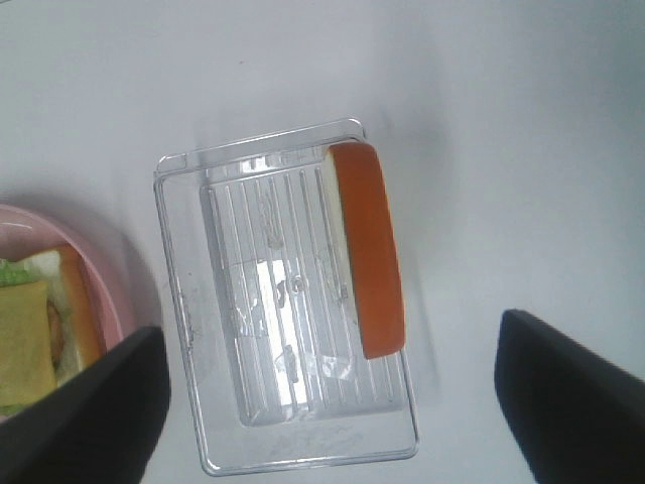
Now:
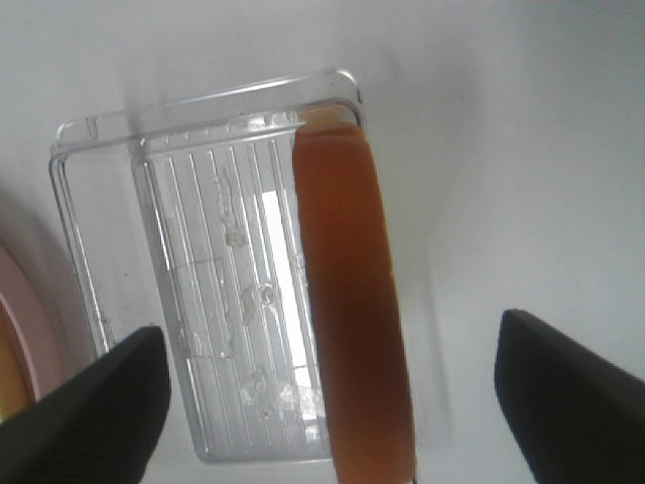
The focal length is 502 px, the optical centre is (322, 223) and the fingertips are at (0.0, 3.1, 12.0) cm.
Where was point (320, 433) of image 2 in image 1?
[338, 393]
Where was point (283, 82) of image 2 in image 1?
[311, 127]
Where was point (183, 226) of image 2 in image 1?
[235, 235]
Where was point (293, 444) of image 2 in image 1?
[317, 405]
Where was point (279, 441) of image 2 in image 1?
[306, 403]
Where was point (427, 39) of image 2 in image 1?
[410, 99]
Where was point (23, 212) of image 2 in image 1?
[113, 229]
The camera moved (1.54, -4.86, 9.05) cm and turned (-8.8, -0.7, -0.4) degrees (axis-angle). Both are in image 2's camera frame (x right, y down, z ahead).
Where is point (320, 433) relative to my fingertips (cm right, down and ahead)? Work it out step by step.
Same point in image 1: (338, 393)
Lens distortion: small
With the camera's turn undone = (338, 393) rotated by (8.8, 0.7, 0.4) degrees = (343, 311)
Shift in y = 311 - 433 = -122 px
Pixels from centre = 311 - 223 = 88 px
Depth = (focal length * move down - pixels from centre * move ahead) / shift = (502 * (-4.86) - 88 * 9.05) / (-122) = (-2439.72 - 796.4) / (-122) = -3236.12 / (-122) = 26.5 cm
Right of the camera = (x - centre x) * depth / focal length = (320 - 322) * 26.5 / 502 = -0.1 cm
Down from the camera = (y - centre y) * depth / focal length = (433 - 223) * 26.5 / 502 = 11.1 cm
From the fingertips = (right, down, depth) - fingertips = (-0.1, 11.1, 26.5) - (0.0, 3.1, 12.0) = (-0.1, 8.0, 14.5) cm
Is that point where the fingertips would close? no
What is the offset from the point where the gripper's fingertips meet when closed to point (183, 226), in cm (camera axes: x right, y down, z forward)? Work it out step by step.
Same point in image 1: (235, 235)
Lens distortion: small
With the camera's turn undone = (235, 235) rotated by (8.8, 0.7, 0.4) degrees = (241, 157)
Shift in y = 157 - 226 = -69 px
Pixels from centre = 157 - 223 = -66 px
Depth = (focal length * move down - pixels from centre * move ahead) / shift = (502 * (-4.86) - (-66) * 9.05) / (-69) = (-2439.72 - (-597.3)) / (-69) = -1842.42 / (-69) = 26.7 cm
Right of the camera = (x - centre x) * depth / focal length = (183 - 322) * 26.7 / 502 = -7.4 cm
Down from the camera = (y - centre y) * depth / focal length = (226 - 223) * 26.7 / 502 = 0.2 cm
From the fingertips = (right, down, depth) - fingertips = (-7.4, 0.2, 26.7) - (0.0, 3.1, 12.0) = (-7.4, -2.9, 14.7) cm
Is that point where the fingertips would close? no
